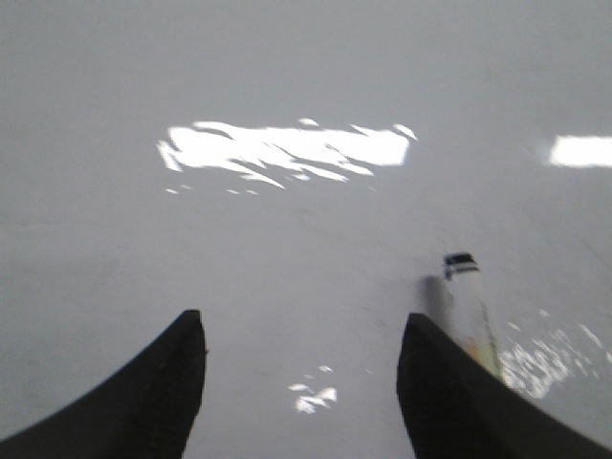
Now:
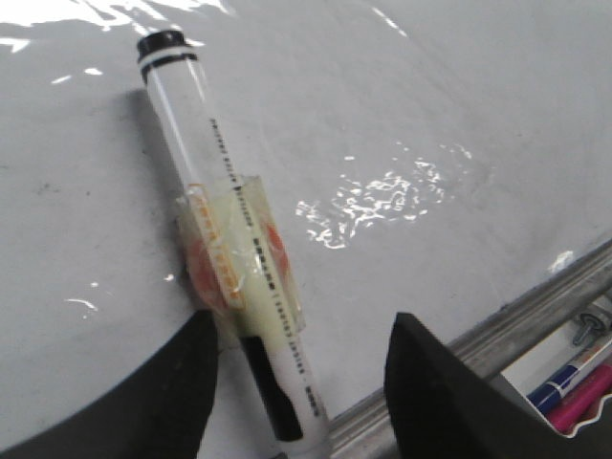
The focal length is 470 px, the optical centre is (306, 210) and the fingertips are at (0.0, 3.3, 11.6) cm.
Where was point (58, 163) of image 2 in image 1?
[387, 310]
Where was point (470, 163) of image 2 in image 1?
out of view
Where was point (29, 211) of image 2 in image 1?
[371, 333]
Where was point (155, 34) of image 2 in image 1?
[459, 256]
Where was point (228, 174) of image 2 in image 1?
[487, 334]
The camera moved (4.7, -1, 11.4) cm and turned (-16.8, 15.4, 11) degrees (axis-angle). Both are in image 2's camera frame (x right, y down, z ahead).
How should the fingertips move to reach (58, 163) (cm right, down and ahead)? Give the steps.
Match in image 1: (387, 310)
Lens distortion: small
Without the rotation = (387, 310) rotated by (16.8, -15.4, -11) degrees = (263, 166)
Shift in x = 263 − 58 = 205 px
Pixels from centre = 263 − 306 = -43 px
Depth = (focal length × move right − pixels from centre × move ahead) ÷ shift = (470 × 4.7 − (-43) × 11.4) ÷ 205 = (2209 − (-490.2)) ÷ 205 = 2699.2 ÷ 205 = 13.2 cm
Right of the camera = (x − centre x) × depth ÷ focal length = (58 − 306) × 13.2 ÷ 470 = -7.0 cm
Down from the camera = (y − centre y) × depth ÷ focal length = (163 − 210) × 13.2 ÷ 470 = -1.3 cm
From the fingertips = (right, down, depth) − fingertips = (-7.0, -1.3, 13.2) − (0.0, 3.3, 11.6) = (-7.0, -4.6, 1.6) cm
Is that point where the fingertips would close? no
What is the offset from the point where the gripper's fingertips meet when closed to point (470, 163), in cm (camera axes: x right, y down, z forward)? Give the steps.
Match in image 1: out of view, so can't triangulate
Estimated depth ≈ 21.3 cm
Right of the camera = (x − centre x) × depth ÷ focal length = (470 − 306) × 21.3 ÷ 470 = 7.4 cm
Down from the camera = (y − centre y) × depth ÷ focal length = (163 − 210) × 21.3 ÷ 470 = -2.1 cm
From the fingertips = (right, down, depth) − fingertips = (7.4, -2.1, 21.3) − (0.0, 3.3, 11.6) = (7.4, -5.4, 9.7) cm
Is that point where the fingertips would close? no
